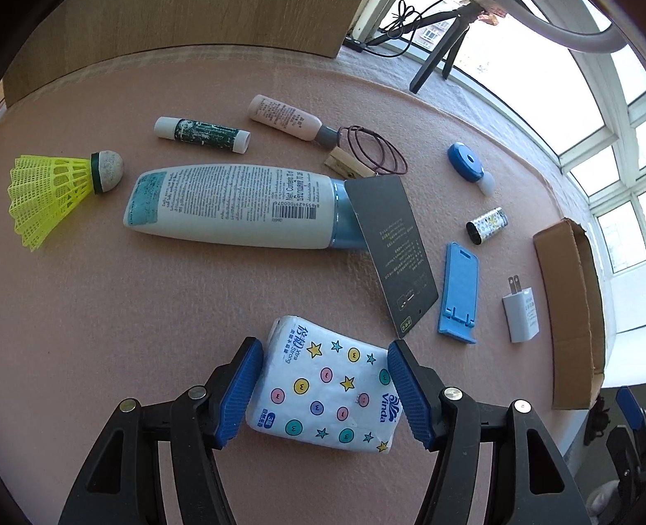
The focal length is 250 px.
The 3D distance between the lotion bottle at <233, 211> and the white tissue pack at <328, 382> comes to 9 cm.
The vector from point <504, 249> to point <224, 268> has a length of 27 cm.
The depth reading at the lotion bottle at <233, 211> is 11 cm.
